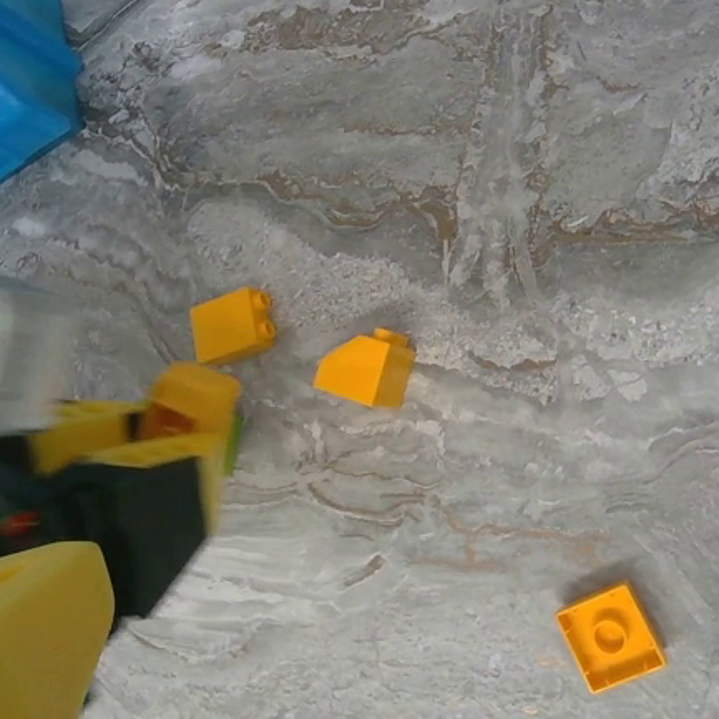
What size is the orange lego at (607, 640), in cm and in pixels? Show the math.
Real span ≈ 3.2 cm
Endpoints: (573, 656), (647, 622)
Span in pixels = √((647 - 573)² + (656 - 622)²) = 81 px
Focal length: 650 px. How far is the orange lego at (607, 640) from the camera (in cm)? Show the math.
Depth = focal length × real span / span in pixels = 650 × 3.2 / 81 = 25.7 cm
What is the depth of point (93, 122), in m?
0.424
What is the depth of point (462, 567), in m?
0.286
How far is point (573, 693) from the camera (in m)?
0.261
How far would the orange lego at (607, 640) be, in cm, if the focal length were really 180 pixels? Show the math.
Depth = focal length × real span / span in pixels = 180 × 3.2 / 81 = 7.1 cm
